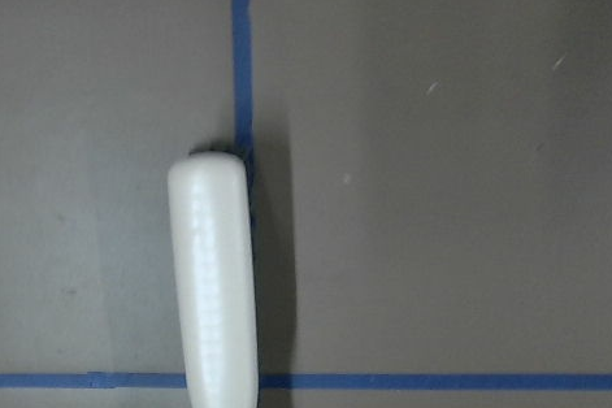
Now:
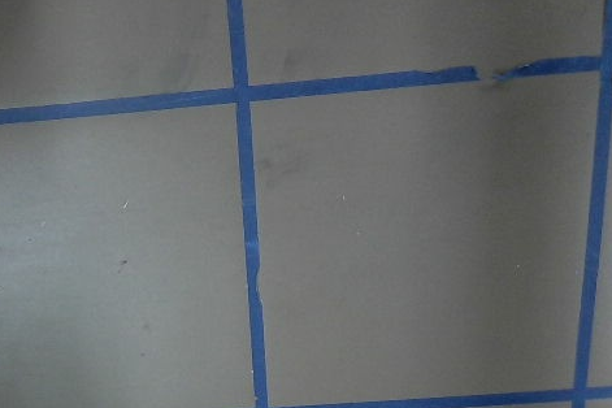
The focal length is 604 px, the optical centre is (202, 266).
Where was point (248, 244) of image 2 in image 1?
out of view
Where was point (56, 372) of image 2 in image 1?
[407, 304]
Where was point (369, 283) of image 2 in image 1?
out of view
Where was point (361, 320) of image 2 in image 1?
out of view
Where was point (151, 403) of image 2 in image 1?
[535, 357]
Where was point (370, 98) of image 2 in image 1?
out of view
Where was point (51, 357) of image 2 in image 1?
[404, 283]
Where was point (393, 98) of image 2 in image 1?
out of view
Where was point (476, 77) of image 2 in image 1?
out of view
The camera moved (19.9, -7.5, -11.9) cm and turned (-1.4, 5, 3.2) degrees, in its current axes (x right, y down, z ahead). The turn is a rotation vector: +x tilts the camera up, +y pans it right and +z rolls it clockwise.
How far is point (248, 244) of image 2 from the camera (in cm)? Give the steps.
In image 1: out of view, so can't triangulate
Depth by eye ≈ 43.3 cm
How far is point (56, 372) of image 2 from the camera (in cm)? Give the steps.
In image 1: (407, 304)
Lens distortion: small
Without the rotation = (407, 304) rotated by (1.4, -5, -3.2) degrees = (351, 279)
Parallax in x = 351 - 56 = 295 px
Pixels from centre = 351 - 202 = 149 px
Depth = (focal length * move right - pixels from centre * move ahead) / parallax = (604 * 19.9 - 149 * (-11.9)) / 295 = (12019.6 - (-1773.1)) / 295 = 13792.7 / 295 = 46.8 cm
